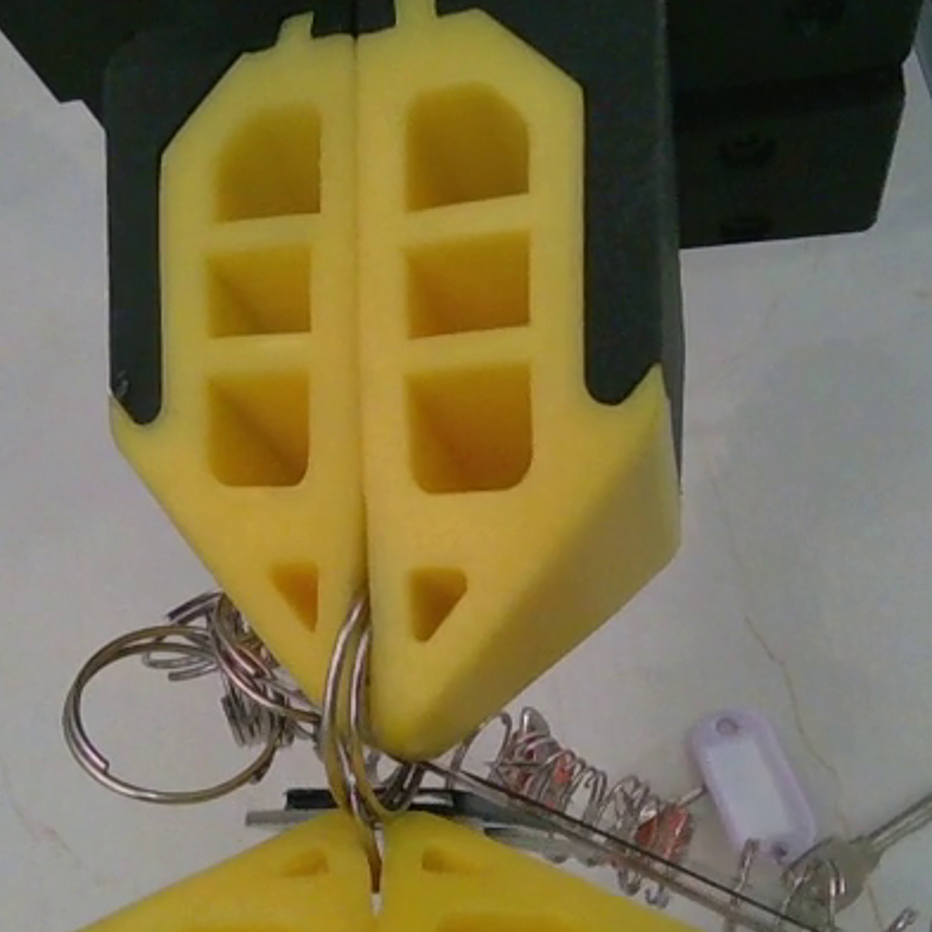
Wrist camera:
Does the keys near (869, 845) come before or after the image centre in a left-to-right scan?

After

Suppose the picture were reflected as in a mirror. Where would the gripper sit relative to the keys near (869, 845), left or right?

Right

